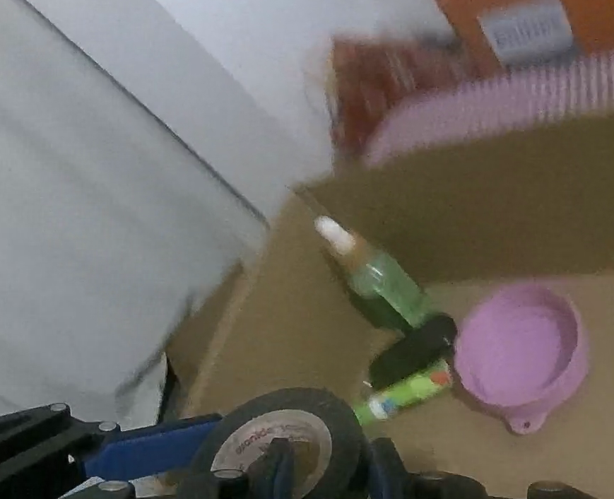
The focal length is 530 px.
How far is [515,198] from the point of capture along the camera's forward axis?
0.243 metres

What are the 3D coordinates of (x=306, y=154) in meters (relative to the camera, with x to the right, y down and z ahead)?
(-0.002, -0.197, 1.081)

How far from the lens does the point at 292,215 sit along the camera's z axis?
301mm

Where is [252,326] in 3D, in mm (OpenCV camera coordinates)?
(-28, 40, 272)

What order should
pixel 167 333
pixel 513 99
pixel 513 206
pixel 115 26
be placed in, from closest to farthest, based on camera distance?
pixel 513 206 < pixel 513 99 < pixel 115 26 < pixel 167 333

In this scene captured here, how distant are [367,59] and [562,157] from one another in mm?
899

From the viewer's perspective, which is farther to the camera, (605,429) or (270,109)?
(270,109)

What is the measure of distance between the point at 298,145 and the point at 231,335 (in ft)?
2.781

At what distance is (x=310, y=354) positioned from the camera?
11.80 inches

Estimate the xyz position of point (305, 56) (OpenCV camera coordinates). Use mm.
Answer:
(-7, -427, 1108)

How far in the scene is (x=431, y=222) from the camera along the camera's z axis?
0.283 meters

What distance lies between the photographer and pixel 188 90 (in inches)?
40.53

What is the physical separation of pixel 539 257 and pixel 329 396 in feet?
0.564

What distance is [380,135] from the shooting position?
49.8 cm

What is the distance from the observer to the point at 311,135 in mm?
1096

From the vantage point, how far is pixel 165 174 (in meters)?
1.208

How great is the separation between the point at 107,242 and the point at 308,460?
1.085 meters

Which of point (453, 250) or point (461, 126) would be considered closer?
point (453, 250)

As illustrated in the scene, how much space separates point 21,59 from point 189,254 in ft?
2.030

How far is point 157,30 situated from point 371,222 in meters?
0.790

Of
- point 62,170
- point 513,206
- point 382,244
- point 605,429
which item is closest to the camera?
point 605,429

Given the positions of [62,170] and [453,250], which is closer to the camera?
[453,250]

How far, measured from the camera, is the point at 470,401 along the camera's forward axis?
26.5 centimetres
